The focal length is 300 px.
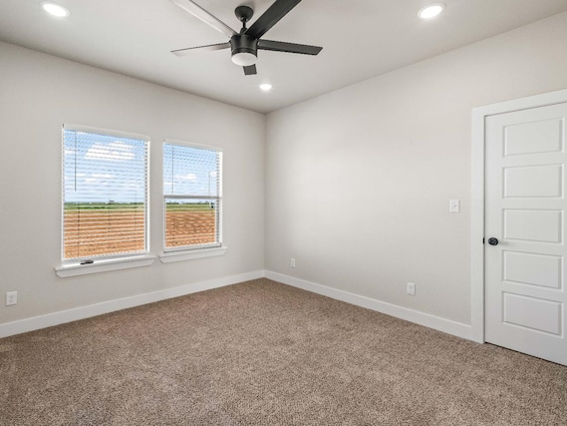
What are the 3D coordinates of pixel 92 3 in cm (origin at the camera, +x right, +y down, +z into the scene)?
(-147, -161, 223)

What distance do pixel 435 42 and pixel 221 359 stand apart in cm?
347

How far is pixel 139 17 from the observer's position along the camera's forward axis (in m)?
2.40

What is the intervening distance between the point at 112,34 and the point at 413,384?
381 centimetres

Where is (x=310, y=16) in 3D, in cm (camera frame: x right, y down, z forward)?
(22, -161, 245)

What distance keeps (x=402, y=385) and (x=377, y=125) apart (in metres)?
2.75

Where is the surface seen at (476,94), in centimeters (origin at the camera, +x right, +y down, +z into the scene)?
(183, -113, 291)

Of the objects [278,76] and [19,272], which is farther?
[278,76]

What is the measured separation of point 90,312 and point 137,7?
310 cm

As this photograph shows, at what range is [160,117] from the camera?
384cm

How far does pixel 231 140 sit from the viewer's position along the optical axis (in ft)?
15.3

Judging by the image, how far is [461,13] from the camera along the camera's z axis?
2456mm

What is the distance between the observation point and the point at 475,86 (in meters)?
2.91

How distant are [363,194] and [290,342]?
2.01 meters

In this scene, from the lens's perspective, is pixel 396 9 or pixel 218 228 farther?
pixel 218 228

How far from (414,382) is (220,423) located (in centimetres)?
140

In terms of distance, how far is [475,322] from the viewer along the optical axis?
291 cm

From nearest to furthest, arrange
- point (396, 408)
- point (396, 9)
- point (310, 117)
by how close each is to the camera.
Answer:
point (396, 408) < point (396, 9) < point (310, 117)

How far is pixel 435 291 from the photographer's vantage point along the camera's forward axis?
3.20 metres

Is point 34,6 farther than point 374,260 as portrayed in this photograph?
No

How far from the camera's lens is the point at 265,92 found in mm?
4098

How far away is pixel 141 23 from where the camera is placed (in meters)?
2.48

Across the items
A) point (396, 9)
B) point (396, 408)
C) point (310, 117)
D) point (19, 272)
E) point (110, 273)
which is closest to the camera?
point (396, 408)
